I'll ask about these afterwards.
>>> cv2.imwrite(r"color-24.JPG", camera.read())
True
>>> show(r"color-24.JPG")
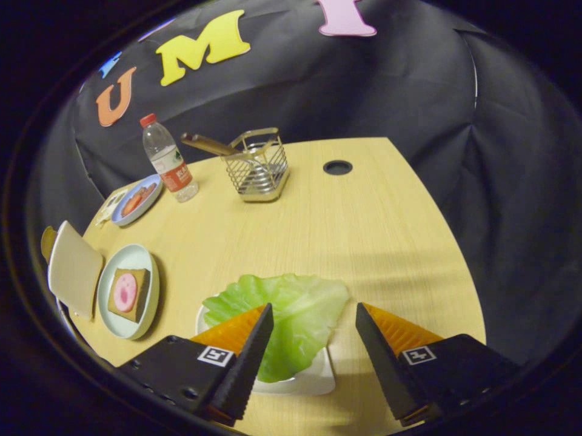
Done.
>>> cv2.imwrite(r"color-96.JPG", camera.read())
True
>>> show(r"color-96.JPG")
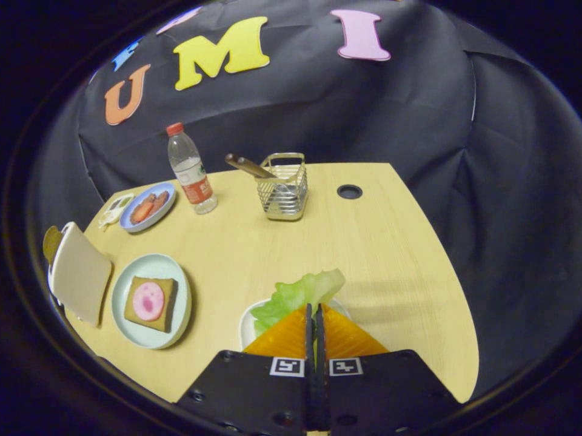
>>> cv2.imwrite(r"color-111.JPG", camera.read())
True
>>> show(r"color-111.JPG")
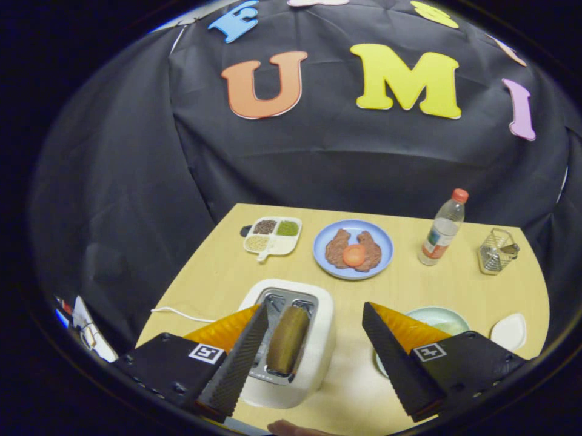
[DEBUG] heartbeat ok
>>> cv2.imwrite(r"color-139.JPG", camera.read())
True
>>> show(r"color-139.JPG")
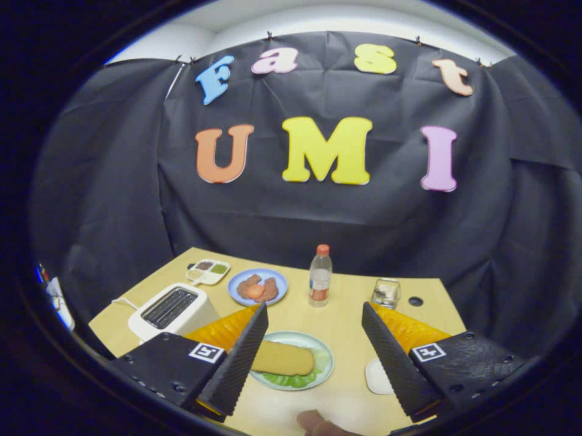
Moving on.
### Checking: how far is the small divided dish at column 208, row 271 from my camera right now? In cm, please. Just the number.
68.7

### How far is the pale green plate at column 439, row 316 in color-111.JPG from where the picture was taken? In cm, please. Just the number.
25.3

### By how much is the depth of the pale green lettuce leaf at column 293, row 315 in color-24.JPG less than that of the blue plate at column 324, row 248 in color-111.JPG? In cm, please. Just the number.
33.0

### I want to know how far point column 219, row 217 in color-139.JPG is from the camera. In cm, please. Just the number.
91.6

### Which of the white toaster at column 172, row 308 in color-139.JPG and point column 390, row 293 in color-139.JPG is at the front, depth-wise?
white toaster at column 172, row 308 in color-139.JPG

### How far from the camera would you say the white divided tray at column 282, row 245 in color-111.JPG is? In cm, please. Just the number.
51.8

